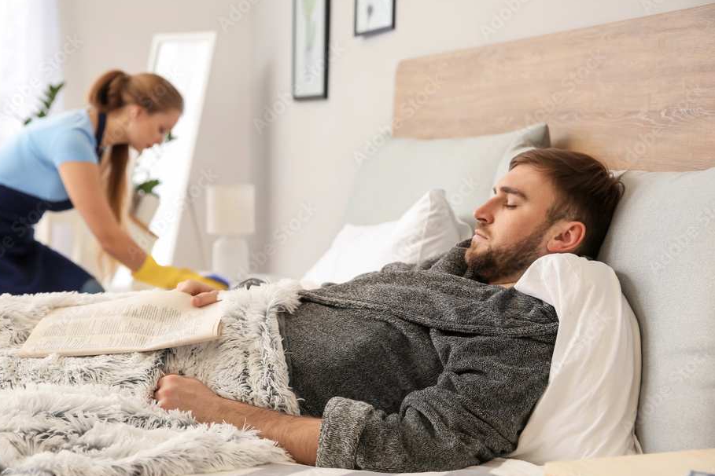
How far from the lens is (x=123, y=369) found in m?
1.09

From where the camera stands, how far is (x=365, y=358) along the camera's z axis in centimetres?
110

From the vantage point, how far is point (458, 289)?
3.83ft

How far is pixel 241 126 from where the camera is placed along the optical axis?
3.77 metres

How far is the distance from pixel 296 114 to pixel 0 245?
4.88 ft

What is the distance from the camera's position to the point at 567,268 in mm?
1052

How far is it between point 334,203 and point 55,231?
67.4 inches

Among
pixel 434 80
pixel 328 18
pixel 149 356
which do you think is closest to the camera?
pixel 149 356

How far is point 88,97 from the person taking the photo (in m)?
2.18

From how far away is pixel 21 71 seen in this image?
132 inches

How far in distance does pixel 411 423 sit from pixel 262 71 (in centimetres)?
291

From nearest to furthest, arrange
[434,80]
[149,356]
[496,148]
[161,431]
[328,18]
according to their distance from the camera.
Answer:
[161,431] → [149,356] → [496,148] → [434,80] → [328,18]

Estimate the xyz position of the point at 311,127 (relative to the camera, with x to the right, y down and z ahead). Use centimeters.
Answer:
(-20, -48, 293)

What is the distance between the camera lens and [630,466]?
0.75 m

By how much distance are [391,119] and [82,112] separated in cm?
100

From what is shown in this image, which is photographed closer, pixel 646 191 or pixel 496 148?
pixel 646 191

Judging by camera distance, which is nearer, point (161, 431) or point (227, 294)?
point (161, 431)

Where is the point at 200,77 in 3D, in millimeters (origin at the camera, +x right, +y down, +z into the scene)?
(-817, -835, 3481)

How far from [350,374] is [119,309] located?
454 millimetres

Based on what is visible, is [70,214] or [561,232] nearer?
[561,232]

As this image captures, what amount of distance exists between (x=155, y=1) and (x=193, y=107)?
68cm

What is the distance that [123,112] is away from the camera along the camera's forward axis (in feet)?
7.14

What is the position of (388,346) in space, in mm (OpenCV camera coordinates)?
(50, 180, 1106)
